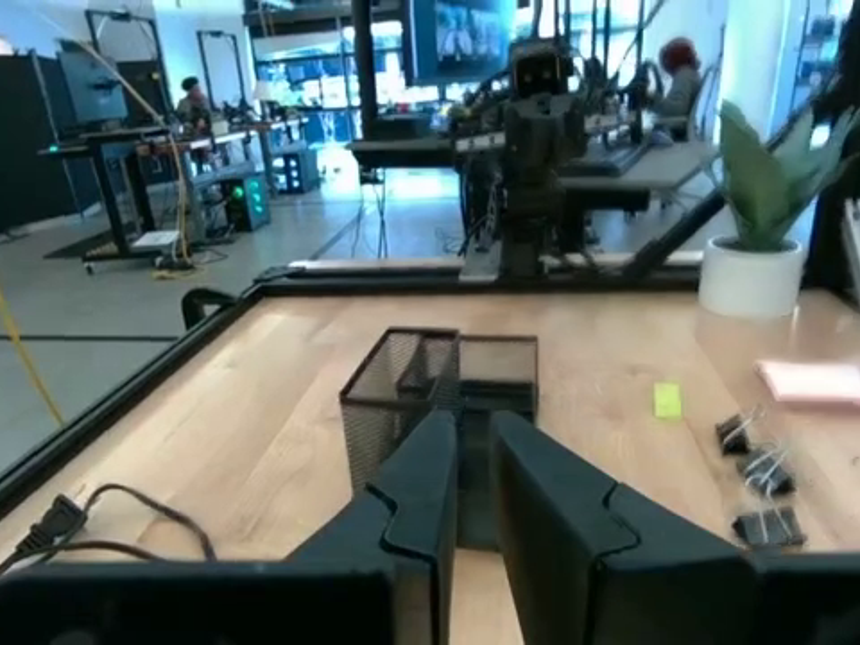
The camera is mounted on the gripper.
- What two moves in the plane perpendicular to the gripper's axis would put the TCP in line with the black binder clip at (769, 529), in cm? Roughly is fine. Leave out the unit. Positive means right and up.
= (20, -17)
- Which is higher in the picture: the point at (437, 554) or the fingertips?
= the fingertips
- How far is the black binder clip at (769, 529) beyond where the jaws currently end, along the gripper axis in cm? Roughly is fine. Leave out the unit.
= 18
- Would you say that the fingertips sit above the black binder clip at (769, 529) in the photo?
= yes
